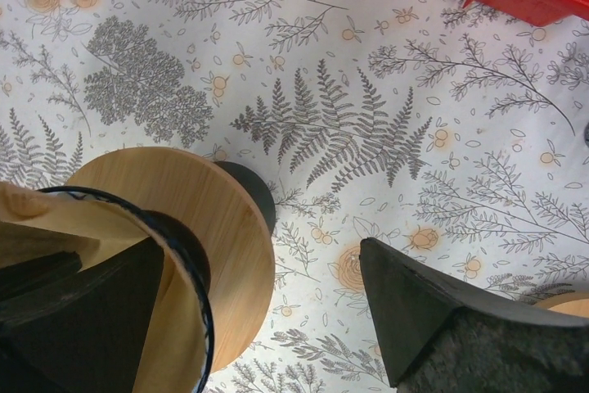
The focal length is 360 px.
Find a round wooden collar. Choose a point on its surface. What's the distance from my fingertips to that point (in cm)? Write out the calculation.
Where the fingertips would meet: at (260, 244), depth ≈ 14.9 cm
Round wooden collar: at (161, 178), depth ≈ 16.2 cm
Ahead = object depth − fingertip depth = 16.2 − 14.9 = 1.3 cm
Right of the fingertips ≈ -4.5 cm
Down from the fingertips ≈ -2.9 cm
Straight-line distance = √(ahead² + right² + down²) = √(1.3² + (-4.5)² + (-2.9)²) = 5.5 cm
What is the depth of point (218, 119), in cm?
29.8
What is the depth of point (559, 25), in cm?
24.9
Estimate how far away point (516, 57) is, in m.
0.26
